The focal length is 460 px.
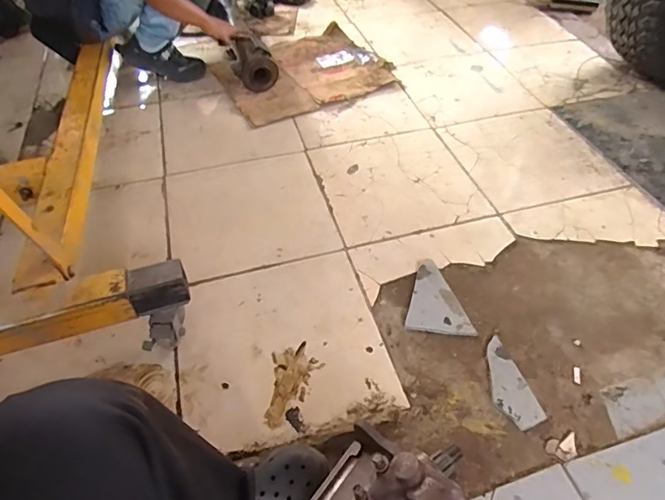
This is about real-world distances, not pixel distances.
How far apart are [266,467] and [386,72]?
1.37 metres

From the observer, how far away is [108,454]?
27.0 cm

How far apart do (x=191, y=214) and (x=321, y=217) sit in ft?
1.08

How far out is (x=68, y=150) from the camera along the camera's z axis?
3.627 ft

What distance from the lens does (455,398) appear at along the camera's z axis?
2.764 feet

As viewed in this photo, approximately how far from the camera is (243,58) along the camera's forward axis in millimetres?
1598

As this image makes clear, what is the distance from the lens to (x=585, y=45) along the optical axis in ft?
5.82

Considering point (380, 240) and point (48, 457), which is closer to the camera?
point (48, 457)

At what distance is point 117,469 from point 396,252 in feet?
2.79

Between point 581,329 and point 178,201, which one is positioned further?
point 178,201

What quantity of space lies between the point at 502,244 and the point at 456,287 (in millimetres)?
185

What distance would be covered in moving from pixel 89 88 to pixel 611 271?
1.41 meters

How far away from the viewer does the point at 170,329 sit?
0.88m

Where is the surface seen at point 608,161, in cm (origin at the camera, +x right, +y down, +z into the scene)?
(77.0, -24.8, 128.6)

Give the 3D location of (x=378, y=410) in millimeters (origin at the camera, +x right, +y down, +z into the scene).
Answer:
(82, 286, 824)

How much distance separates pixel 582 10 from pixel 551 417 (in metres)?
1.88

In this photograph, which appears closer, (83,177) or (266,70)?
(83,177)

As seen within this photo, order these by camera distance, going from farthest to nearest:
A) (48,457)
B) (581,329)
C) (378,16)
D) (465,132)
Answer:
(378,16) → (465,132) → (581,329) → (48,457)

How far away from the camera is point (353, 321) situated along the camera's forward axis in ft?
3.12

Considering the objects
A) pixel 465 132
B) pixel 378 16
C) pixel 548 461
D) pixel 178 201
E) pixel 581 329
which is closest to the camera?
pixel 548 461

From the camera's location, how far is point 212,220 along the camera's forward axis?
1.15 metres

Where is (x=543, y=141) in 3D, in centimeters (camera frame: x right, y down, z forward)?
(62.3, -31.9, 135.9)

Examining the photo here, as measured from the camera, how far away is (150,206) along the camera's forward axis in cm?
119.5
